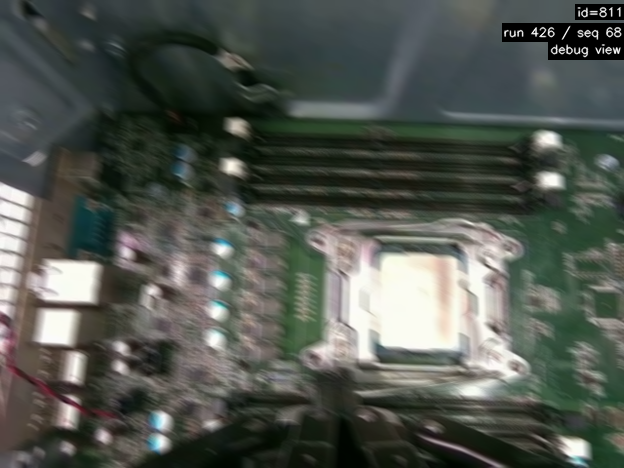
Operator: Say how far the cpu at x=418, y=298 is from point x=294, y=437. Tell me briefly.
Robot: About 9.8 centimeters, straight-line.
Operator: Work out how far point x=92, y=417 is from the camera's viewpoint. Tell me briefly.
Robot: Depth: 16.7 centimeters.
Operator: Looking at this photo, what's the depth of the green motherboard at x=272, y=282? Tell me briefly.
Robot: Close to 17.8 centimeters.
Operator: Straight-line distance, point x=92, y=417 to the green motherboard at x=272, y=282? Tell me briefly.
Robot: Around 9.8 centimeters, point to point.
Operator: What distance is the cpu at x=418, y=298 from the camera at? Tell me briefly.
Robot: Looks like 17.5 centimeters.
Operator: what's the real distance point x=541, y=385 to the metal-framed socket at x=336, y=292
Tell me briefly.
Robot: My estimate is 10.3 centimeters.
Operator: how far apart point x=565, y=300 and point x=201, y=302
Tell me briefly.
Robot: Around 17.4 centimeters, point to point.
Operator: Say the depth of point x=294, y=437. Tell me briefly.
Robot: Looks like 9.7 centimeters.
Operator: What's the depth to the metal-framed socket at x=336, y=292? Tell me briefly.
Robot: I'd say 18.0 centimeters.
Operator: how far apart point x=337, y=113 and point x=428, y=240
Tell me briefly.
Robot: 7.9 centimeters
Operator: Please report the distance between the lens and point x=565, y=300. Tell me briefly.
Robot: Roughly 18.4 centimeters from the viewpoint.
